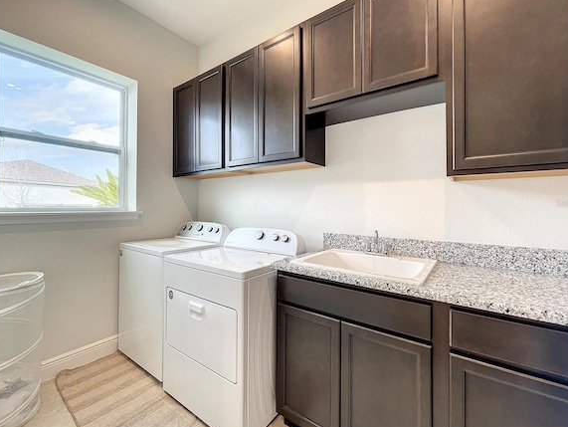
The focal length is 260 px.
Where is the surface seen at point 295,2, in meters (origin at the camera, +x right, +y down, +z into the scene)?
(0.09, -1.70, 2.03)

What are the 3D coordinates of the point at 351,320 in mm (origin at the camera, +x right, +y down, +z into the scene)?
(299, 477, 1198)

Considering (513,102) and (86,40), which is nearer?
(513,102)

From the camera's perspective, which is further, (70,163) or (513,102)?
(70,163)

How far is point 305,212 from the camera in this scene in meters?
2.04

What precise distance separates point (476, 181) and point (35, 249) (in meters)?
2.79

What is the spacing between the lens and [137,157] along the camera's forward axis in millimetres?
2284

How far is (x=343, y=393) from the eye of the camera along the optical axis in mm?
1229

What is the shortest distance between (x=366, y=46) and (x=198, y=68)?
209cm

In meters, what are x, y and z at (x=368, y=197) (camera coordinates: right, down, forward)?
(0.56, -0.11, 1.76)

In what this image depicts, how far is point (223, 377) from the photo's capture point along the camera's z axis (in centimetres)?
140

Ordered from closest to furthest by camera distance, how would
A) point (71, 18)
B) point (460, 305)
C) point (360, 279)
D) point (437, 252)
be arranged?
1. point (460, 305)
2. point (360, 279)
3. point (437, 252)
4. point (71, 18)

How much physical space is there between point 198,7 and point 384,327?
9.07 ft

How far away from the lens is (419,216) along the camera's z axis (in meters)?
1.59

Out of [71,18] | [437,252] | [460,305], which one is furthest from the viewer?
[71,18]

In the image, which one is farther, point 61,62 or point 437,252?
point 61,62

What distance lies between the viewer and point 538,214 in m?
1.29

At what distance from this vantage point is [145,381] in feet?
6.04

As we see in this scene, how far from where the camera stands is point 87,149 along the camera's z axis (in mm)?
2098

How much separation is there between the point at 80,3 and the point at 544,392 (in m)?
3.38

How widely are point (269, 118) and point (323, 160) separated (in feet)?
1.62

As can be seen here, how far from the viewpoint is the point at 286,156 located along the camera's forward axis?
172 centimetres

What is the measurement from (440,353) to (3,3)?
121 inches
